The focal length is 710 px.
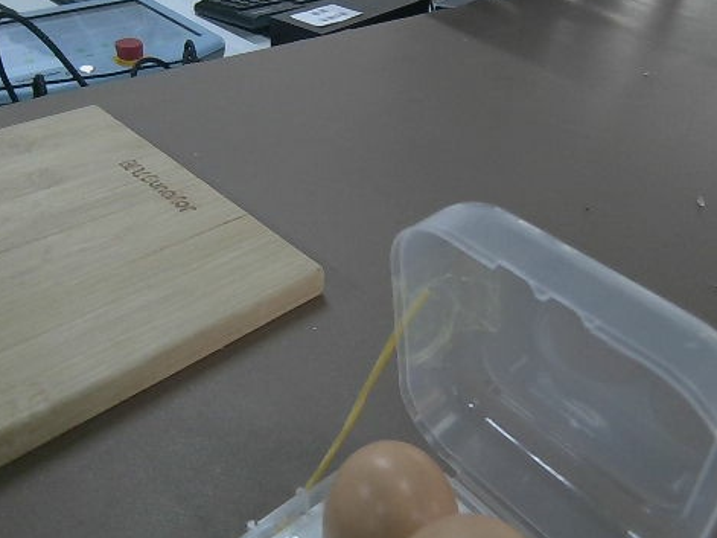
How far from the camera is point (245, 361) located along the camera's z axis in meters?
0.327

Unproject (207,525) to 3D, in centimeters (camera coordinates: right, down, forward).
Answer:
(-5.4, 9.2, 26.2)

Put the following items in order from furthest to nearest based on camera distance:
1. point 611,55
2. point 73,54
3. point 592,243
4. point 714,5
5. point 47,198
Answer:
point 714,5
point 73,54
point 611,55
point 592,243
point 47,198

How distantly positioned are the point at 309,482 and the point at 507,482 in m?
0.076

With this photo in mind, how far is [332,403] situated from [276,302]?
0.062 metres

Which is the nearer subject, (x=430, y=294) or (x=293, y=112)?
(x=430, y=294)

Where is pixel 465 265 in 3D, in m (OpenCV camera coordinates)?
(0.033, -0.001, 0.220)

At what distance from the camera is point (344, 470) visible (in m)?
0.216

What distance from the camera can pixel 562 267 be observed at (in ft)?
0.585

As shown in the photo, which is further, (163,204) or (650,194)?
(650,194)

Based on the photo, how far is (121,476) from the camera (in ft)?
0.907

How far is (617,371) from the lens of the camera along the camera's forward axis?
0.768ft

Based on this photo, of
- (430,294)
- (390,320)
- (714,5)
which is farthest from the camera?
(714,5)

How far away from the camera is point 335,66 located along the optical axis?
2.026ft

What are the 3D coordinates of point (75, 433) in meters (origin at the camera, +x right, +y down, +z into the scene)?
(-0.112, 0.065, 0.291)

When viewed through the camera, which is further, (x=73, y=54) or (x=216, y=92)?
(x=73, y=54)

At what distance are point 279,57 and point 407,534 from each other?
0.505 meters

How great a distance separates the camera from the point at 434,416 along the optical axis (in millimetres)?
286

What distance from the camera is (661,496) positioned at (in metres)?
0.243

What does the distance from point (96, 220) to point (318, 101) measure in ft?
0.763

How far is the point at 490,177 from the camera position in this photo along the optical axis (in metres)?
0.478

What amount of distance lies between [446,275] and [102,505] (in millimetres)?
153

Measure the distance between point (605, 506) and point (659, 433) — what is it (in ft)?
0.133
